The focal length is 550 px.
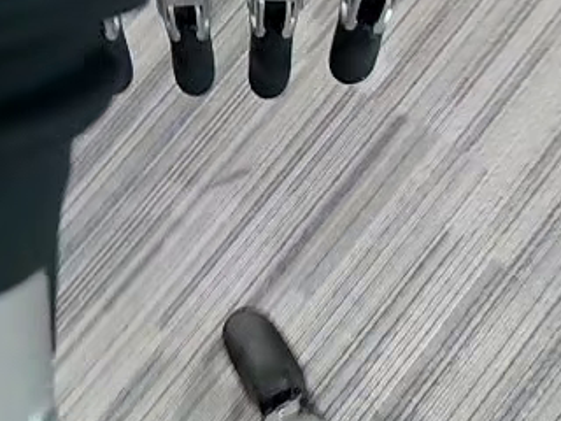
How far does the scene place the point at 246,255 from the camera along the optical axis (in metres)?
0.61

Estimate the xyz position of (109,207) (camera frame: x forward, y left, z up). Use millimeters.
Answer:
(629, 200, 3)

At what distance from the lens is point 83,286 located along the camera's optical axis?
60.7cm

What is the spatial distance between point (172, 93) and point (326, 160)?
7.99 inches

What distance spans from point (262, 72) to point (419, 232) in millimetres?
460

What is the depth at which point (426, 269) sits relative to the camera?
2.003 feet

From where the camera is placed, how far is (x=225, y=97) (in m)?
0.66

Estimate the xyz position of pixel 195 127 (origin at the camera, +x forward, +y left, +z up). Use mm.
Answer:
(650, 102, 99)

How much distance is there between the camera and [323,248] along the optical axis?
2.019ft

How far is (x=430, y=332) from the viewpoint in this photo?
596mm

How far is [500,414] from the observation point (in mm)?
582

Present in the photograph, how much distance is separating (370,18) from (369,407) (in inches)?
19.56

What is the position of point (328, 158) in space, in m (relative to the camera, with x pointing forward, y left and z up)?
(0.639, -0.054, 0.059)

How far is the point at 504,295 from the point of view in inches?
23.81

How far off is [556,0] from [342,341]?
462 mm

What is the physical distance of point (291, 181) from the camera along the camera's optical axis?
0.63 meters

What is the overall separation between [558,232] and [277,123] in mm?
322

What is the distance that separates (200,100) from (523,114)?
364 mm
